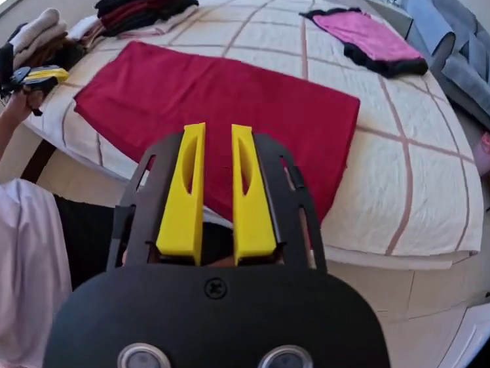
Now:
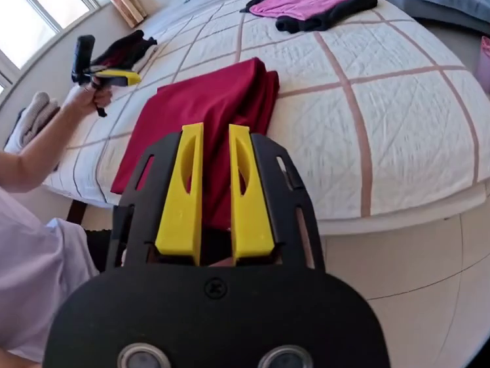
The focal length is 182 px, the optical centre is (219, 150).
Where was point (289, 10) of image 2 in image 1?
[360, 41]
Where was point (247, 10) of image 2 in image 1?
[310, 17]
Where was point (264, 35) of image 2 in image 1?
[330, 52]
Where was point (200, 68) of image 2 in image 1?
[260, 55]
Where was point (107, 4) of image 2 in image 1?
out of view
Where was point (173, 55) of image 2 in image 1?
[220, 26]
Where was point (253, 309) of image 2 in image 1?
on the gripper
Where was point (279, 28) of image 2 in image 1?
[346, 53]
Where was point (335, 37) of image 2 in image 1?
[395, 90]
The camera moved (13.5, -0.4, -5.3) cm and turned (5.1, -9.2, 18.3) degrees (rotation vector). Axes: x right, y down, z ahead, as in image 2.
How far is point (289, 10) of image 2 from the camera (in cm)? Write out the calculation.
Same point in image 1: (360, 41)
Lens distortion: too large to triangulate
Estimated depth: about 35.6 cm
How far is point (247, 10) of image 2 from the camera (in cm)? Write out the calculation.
Same point in image 1: (310, 17)
Lens distortion: too large to triangulate
Estimated depth: about 53.8 cm
